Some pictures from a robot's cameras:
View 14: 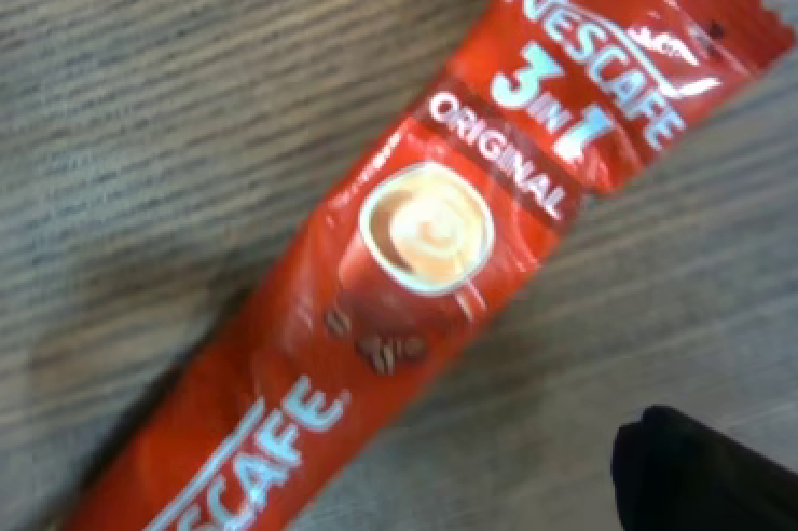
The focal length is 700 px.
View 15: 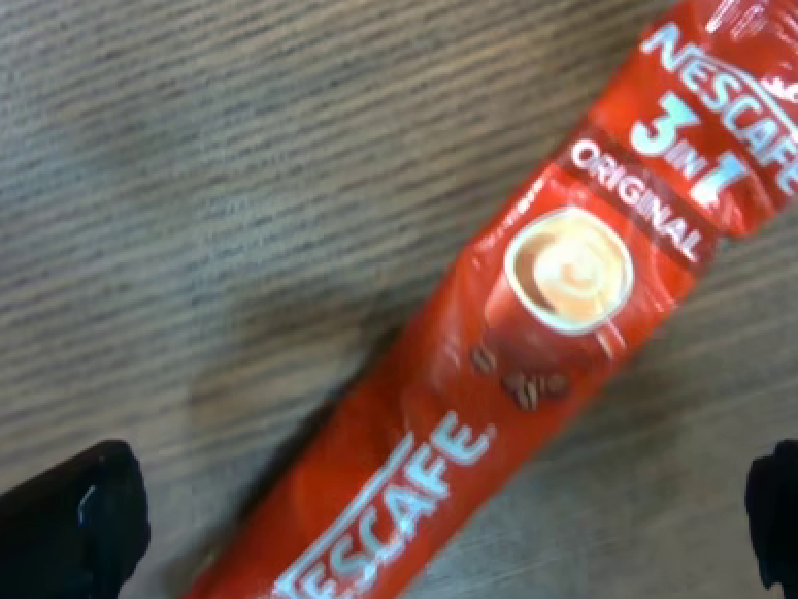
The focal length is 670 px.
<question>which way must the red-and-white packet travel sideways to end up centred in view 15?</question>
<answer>left</answer>
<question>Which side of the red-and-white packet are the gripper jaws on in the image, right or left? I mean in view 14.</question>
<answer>left</answer>
